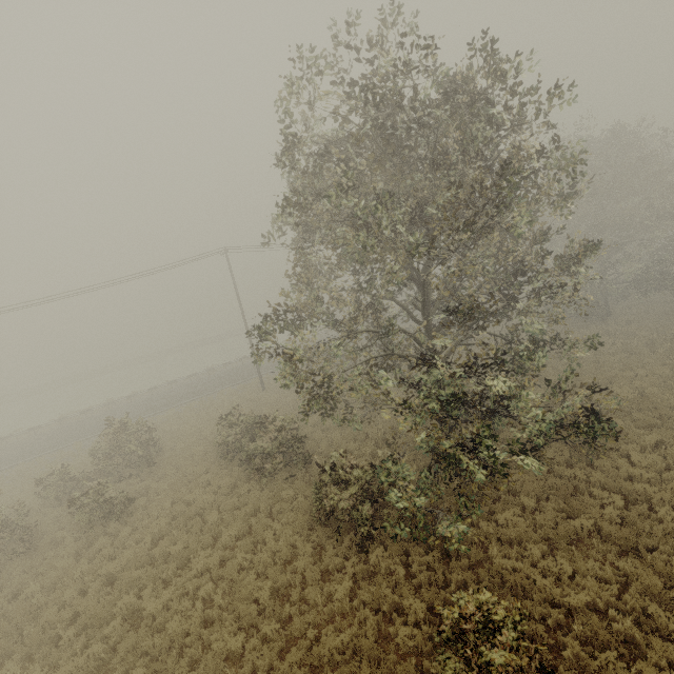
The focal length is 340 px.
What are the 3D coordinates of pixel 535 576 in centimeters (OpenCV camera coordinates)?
(497, 599, 843)

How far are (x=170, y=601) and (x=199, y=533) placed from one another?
3.02 m

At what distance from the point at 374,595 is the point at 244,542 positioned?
18.0ft

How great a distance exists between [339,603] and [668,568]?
8.11 meters

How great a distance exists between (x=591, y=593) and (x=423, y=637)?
4.12 metres

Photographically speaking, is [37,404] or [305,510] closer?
[305,510]

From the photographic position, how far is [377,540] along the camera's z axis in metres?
11.3

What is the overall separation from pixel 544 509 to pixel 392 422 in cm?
859

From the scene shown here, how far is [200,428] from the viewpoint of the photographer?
76.6ft

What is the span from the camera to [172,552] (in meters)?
12.4

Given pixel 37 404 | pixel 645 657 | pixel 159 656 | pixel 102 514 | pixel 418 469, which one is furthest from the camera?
pixel 37 404

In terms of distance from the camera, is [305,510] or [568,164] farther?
[305,510]

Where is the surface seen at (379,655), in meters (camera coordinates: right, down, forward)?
(1.00, 7.50, 7.93)

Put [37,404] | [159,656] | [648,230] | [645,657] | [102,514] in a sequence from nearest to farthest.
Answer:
1. [645,657]
2. [159,656]
3. [102,514]
4. [648,230]
5. [37,404]

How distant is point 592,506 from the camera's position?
10.6 meters

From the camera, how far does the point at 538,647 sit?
6.41 meters

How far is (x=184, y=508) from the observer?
1512cm

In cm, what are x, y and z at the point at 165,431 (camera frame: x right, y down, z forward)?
(-1255, 691, 2472)

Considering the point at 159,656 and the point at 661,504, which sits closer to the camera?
the point at 159,656

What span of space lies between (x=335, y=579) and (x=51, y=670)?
811 centimetres

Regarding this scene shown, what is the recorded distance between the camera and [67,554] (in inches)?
545

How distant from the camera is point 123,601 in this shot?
1055 centimetres
